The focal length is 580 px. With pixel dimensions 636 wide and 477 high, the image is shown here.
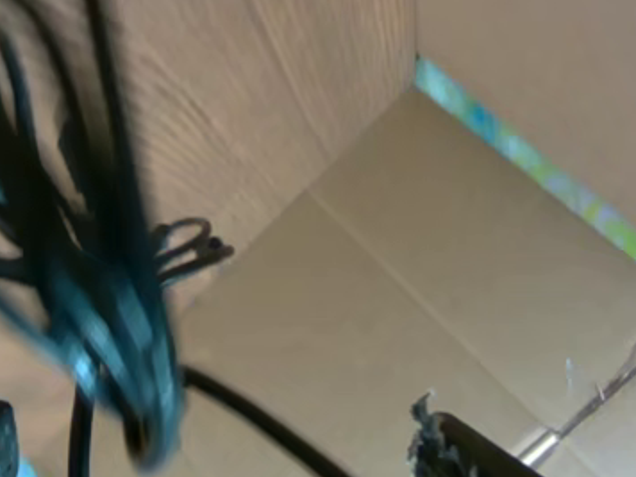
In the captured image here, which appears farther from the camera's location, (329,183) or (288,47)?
(329,183)

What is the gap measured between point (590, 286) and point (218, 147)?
0.498m

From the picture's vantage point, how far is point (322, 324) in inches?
32.03

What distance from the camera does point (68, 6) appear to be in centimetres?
31.9

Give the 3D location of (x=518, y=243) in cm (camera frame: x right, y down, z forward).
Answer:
(25.4, 0.6, 79.7)

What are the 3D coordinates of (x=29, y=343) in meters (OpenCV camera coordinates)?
(-0.304, 0.112, 0.575)

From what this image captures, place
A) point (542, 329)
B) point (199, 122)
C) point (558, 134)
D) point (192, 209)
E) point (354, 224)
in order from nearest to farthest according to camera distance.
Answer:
point (199, 122), point (192, 209), point (558, 134), point (542, 329), point (354, 224)

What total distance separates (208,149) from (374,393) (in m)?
0.410

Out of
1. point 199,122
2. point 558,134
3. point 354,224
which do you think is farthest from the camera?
point 354,224

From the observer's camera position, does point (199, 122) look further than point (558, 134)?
No

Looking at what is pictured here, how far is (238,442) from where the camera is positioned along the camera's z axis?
2.619 ft

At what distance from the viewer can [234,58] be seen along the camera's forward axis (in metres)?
0.483

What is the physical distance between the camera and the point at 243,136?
59.4 centimetres

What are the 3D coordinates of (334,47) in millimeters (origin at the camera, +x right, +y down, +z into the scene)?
(15, -196, 602)

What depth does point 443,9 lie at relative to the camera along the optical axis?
2.096 feet

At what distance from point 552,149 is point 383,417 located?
388 millimetres

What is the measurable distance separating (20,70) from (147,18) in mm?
94

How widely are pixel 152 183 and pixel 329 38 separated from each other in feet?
0.743

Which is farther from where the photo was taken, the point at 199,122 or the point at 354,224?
the point at 354,224

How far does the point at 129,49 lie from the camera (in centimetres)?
38.1

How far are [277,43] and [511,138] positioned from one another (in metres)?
0.386

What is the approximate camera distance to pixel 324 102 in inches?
26.73

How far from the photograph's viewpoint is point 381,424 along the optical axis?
0.777 m
